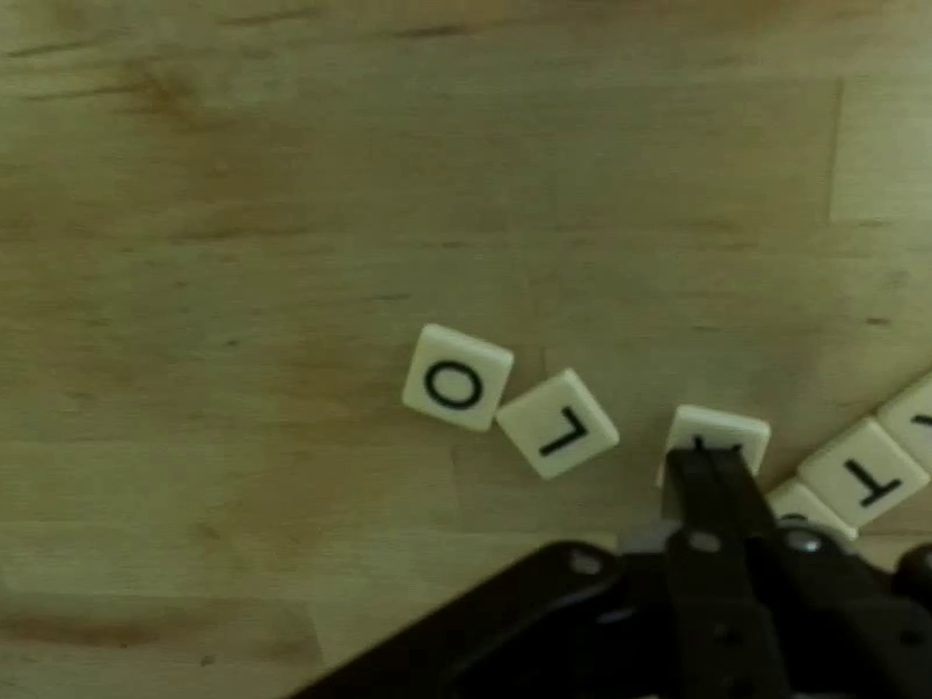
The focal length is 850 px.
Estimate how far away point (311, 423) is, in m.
0.182
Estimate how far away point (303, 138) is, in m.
0.151
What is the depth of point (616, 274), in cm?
15.7
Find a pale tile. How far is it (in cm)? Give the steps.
Pixel: (556, 424)
Edges: (519, 448), (598, 403)
Span in the image = sqrt((598 - 519)^2 + (448 - 403)^2) = 91 px
True span ≈ 1.9 cm
Distance from the camera = focal length * true span / span in the image = 850 * 1.9 / 91 = 17.7 cm
